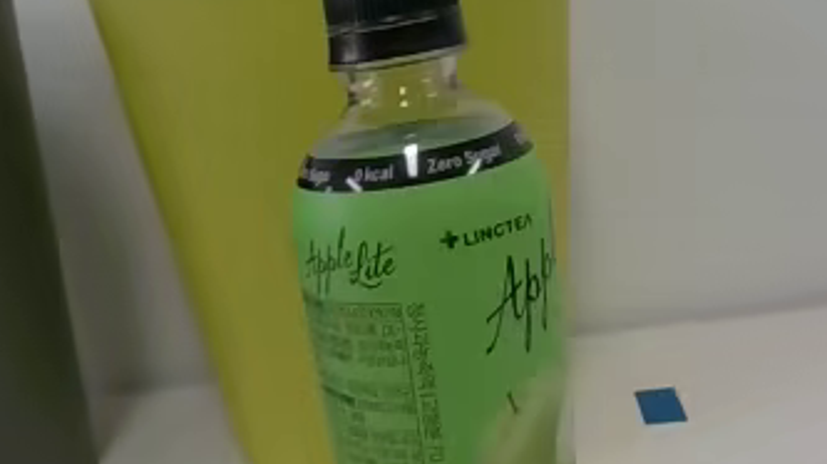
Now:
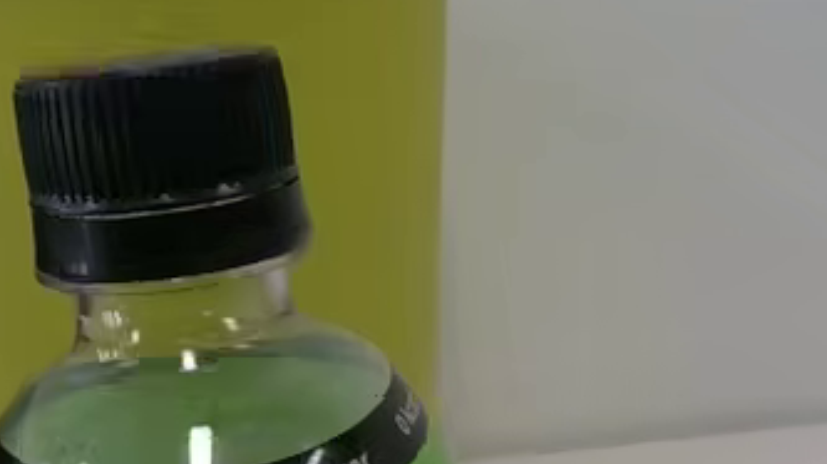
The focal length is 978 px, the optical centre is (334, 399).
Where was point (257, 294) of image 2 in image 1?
[438, 68]
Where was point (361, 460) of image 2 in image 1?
[496, 147]
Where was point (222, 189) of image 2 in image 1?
[422, 13]
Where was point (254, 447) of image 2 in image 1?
[441, 138]
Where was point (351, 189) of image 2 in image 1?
[499, 74]
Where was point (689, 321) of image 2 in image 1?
[800, 206]
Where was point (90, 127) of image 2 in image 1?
out of view
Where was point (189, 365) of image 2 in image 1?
[409, 104]
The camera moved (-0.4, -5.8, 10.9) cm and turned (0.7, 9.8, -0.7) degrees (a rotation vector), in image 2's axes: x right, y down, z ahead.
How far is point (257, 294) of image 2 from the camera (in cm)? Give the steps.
In image 1: (438, 68)
Lens distortion: small
With the camera's turn undone = (438, 68) rotated by (-0.7, -9.8, 0.7) degrees = (274, 83)
Disparity in y = 83 - 294 = -211 px
Pixels from centre = 83 - 399 = -316 px
Depth = (focal length * move down - pixels from centre * move ahead) / disparity = (978 * (-5.8) - (-316) * 10.9) / (-211) = (-5672.4 - (-3444.4)) / (-211) = -2228 / (-211) = 10.6 cm
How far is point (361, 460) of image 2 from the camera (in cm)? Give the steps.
In image 1: (496, 147)
Lens distortion: small
With the camera's turn undone = (496, 147) rotated by (-0.7, -9.8, 0.7) degrees = (330, 164)
Disparity in y = 164 - 460 = -296 px
Pixels from centre = 164 - 399 = -235 px
Depth = (focal length * move down - pixels from centre * move ahead) / disparity = (978 * (-5.8) - (-235) * 10.9) / (-296) = (-5672.4 - (-2561.5)) / (-296) = -3110.9 / (-296) = 10.5 cm
